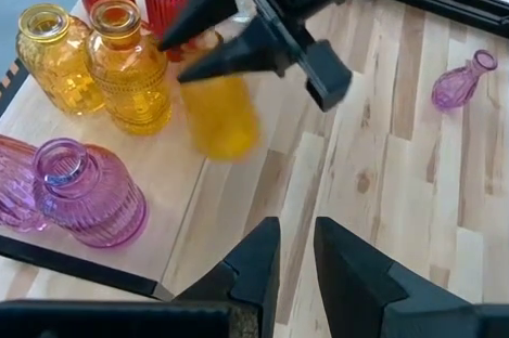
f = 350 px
The ribbed pink vase @ (87,194) width in millimeters? Roughly is fine. Say it as you would aloud. -> fifty-eight millimetres
What's the z-distance of the ribbed pink vase @ (87,194) from the camera in millimeters? Roughly is fine. Say it as you would aloud. -> two hundred twenty-two millimetres
